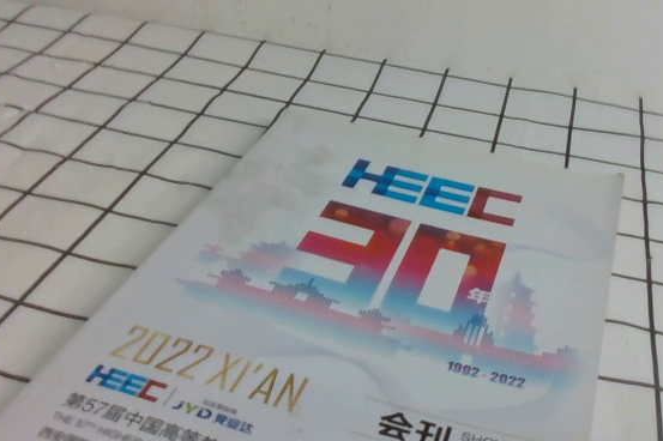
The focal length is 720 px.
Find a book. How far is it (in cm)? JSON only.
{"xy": [338, 380], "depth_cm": 29.7}
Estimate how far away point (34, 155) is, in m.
0.43
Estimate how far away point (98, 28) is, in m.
0.56
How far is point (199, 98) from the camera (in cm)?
49.5
